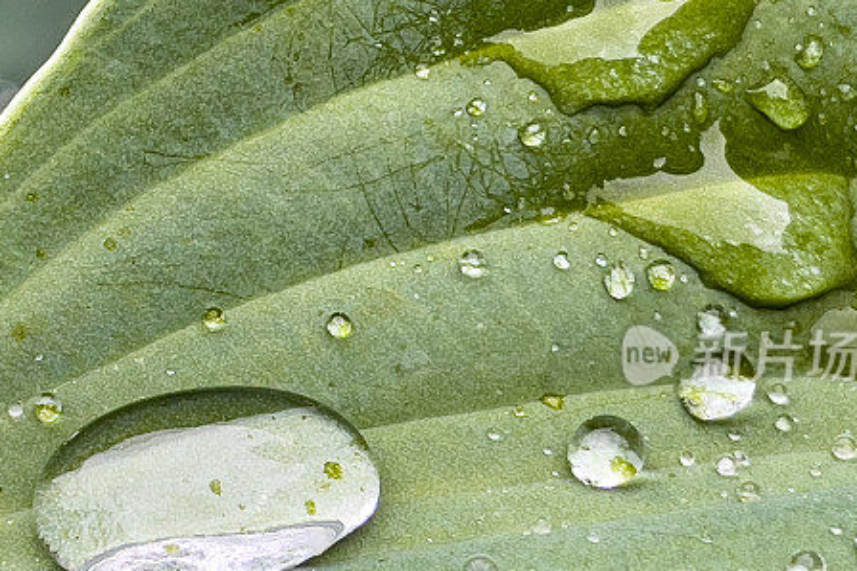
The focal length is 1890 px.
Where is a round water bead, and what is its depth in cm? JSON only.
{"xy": [204, 489], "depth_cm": 8.1}
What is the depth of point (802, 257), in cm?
8.5
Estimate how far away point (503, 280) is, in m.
0.08
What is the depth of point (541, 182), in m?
0.09
